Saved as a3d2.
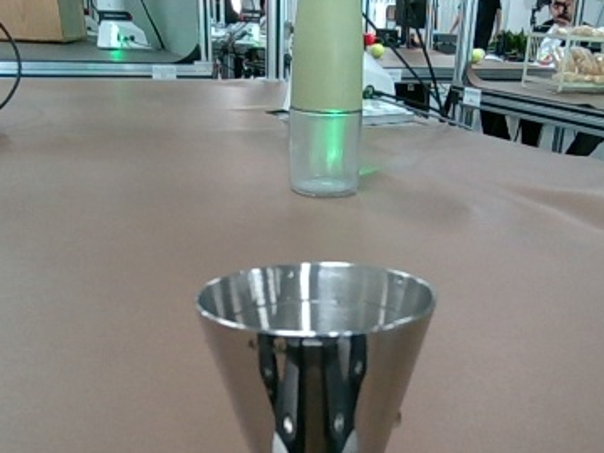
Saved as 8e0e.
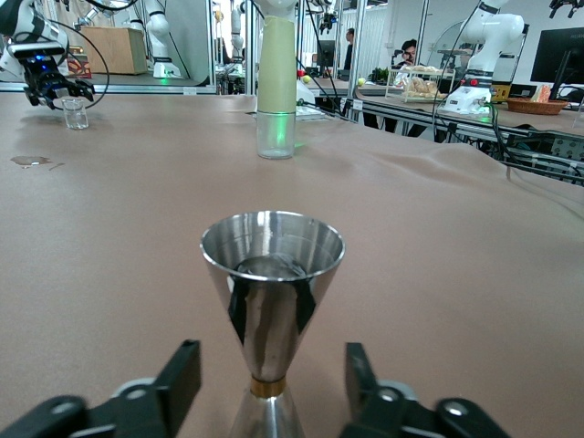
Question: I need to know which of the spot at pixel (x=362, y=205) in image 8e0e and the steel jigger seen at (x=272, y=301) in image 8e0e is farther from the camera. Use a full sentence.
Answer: Between the spot at pixel (x=362, y=205) in image 8e0e and the steel jigger seen at (x=272, y=301) in image 8e0e, the more distant from the lens is the spot at pixel (x=362, y=205) in image 8e0e.

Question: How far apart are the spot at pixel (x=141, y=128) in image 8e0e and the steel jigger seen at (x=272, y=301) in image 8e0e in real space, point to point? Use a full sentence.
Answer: The direct distance between the spot at pixel (x=141, y=128) in image 8e0e and the steel jigger seen at (x=272, y=301) in image 8e0e works out to 88.8 centimeters.

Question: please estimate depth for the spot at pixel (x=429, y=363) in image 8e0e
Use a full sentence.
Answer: From where the picture was taken, the spot at pixel (x=429, y=363) in image 8e0e is about 22.0 centimeters away.

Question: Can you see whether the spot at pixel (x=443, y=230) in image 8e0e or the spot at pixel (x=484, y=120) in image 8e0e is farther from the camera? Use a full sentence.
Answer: When the spot at pixel (x=443, y=230) in image 8e0e and the spot at pixel (x=484, y=120) in image 8e0e are compared by camera distance, the farther is the spot at pixel (x=484, y=120) in image 8e0e.

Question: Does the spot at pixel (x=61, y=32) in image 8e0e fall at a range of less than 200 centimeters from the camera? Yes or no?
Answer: yes

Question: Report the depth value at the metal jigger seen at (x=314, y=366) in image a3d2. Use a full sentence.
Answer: The distance between the lens and the metal jigger seen at (x=314, y=366) in image a3d2 is 11.1 centimeters.

